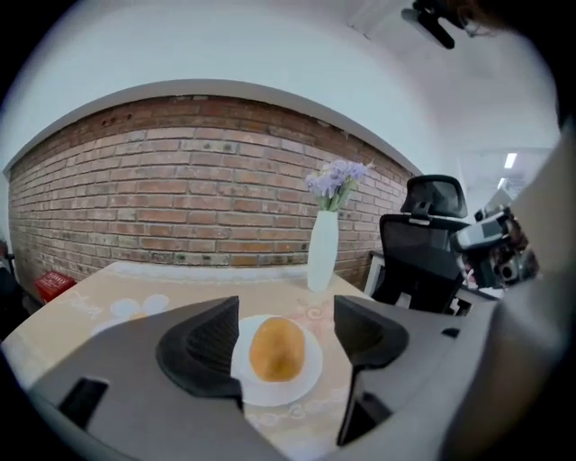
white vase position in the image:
(322, 250)
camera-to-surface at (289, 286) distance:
36.1 centimeters.
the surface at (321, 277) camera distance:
33.7 centimeters.
